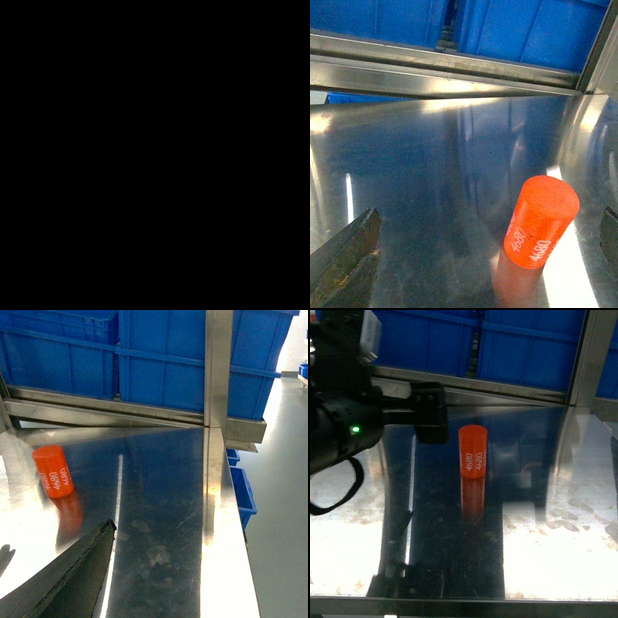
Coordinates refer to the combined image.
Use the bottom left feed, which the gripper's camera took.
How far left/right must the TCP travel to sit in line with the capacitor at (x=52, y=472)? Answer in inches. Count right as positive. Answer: -9.8
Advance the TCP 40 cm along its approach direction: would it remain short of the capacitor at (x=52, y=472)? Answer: No
